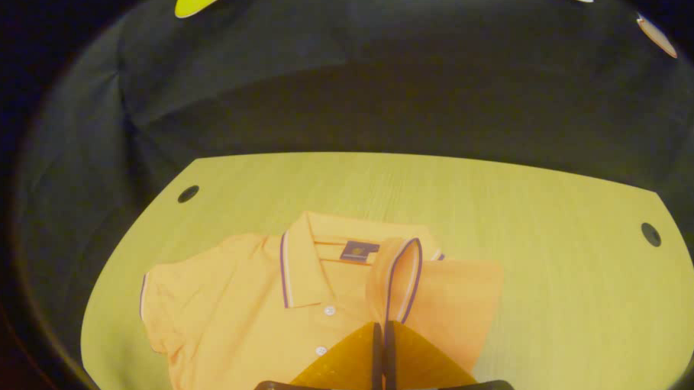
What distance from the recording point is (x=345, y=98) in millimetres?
374

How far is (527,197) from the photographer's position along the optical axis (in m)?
0.282

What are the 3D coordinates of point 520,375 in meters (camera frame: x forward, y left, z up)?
(0.108, -0.138, -0.167)

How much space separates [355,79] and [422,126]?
13.7cm

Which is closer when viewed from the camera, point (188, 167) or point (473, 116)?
point (473, 116)

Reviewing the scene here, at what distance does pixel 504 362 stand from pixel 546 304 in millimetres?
81

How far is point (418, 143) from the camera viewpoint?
1.303 feet

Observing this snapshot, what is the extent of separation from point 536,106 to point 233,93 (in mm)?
536

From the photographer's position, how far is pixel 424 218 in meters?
0.286

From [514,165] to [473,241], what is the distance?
0.218 metres

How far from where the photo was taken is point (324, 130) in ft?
1.444

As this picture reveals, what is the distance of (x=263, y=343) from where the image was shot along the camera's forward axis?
0.173 m

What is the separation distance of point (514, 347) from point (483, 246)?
13.1 centimetres

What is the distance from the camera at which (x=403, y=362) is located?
8.3 cm

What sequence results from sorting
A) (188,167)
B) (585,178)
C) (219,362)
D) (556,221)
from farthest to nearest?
(188,167), (585,178), (556,221), (219,362)

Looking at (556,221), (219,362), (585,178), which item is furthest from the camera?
(585,178)

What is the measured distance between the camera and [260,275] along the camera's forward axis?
0.788ft

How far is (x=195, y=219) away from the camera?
0.371 m

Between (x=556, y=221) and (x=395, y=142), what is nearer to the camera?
(x=556, y=221)

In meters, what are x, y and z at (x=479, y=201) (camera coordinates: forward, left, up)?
(0.294, -0.177, -0.006)

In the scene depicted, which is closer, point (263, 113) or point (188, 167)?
point (263, 113)

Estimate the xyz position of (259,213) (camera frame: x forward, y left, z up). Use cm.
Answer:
(35.1, 13.3, -2.8)

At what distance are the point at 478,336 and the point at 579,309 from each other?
124 millimetres
